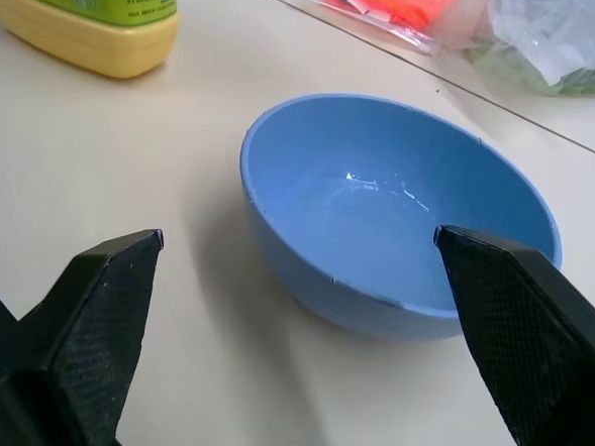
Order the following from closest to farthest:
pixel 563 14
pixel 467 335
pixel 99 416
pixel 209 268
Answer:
pixel 99 416 < pixel 467 335 < pixel 209 268 < pixel 563 14

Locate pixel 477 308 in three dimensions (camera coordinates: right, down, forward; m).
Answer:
(0.038, 0.018, 0.085)

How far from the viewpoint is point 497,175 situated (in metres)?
0.202

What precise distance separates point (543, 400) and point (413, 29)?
46.1 cm

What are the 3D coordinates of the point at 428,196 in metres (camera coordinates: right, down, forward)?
(0.073, -0.015, 0.225)

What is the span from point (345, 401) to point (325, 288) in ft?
0.166

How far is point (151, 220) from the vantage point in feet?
0.638

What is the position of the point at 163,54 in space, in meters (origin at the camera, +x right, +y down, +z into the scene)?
(-0.093, -0.116, 0.269)

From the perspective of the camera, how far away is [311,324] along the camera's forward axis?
0.173 meters

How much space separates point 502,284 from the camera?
75mm

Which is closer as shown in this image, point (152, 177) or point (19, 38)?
point (152, 177)

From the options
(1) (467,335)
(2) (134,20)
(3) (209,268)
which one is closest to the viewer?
(1) (467,335)

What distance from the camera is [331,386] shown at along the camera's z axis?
0.155 meters

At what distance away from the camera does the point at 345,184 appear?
8.90 inches

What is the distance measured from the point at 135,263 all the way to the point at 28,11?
0.246 metres

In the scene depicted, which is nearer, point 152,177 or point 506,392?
point 506,392

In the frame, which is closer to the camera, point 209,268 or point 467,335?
point 467,335

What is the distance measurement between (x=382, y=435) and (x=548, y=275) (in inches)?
4.01

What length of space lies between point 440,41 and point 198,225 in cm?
38.8

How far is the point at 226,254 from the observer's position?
0.623 ft

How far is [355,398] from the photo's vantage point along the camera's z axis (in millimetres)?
152

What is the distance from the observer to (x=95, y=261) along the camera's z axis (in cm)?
7.2

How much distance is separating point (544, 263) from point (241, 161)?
0.369 ft
